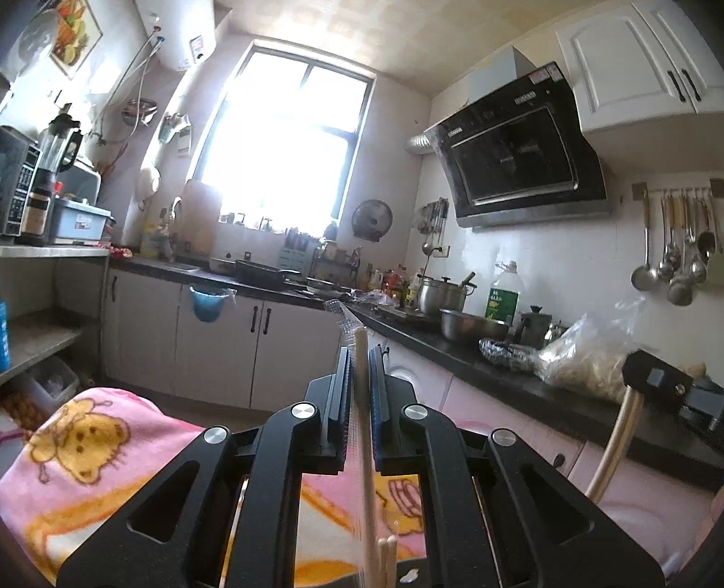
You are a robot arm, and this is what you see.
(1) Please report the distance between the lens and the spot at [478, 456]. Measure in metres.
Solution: ~0.064 m.
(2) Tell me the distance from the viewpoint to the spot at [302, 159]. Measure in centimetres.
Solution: ~189.1 cm.
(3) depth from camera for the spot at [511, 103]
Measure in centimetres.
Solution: ~82.2 cm.
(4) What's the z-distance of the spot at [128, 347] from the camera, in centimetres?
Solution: ~103.4 cm.
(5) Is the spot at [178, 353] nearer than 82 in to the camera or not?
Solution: Yes.
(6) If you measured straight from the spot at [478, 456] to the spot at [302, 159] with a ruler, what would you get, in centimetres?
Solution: ~215.1 cm.
